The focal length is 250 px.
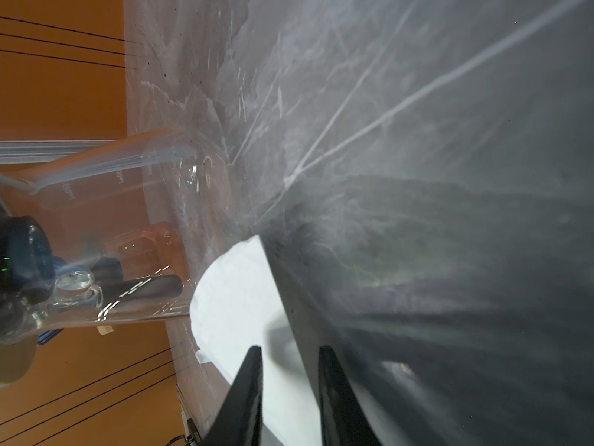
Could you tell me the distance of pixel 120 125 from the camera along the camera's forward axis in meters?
0.731

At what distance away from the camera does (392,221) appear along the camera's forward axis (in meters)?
0.070

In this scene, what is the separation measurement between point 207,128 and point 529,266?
182 millimetres

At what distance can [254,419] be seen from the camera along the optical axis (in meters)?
0.070

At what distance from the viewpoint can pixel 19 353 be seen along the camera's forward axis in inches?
4.73

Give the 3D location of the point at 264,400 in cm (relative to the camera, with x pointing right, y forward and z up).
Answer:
(-1.8, 13.7, -8.9)

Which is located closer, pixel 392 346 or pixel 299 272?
pixel 392 346

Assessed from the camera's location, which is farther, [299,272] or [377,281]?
[299,272]

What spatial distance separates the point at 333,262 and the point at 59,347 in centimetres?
89.3

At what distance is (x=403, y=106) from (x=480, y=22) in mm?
19

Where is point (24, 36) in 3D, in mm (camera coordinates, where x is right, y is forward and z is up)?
(-489, 432, 313)

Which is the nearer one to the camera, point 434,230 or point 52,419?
point 434,230

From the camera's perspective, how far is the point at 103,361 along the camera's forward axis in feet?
2.291

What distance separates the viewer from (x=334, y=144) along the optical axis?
82 mm

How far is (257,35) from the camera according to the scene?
10.7 centimetres

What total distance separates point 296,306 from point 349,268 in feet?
0.142

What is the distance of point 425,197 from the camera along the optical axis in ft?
0.202
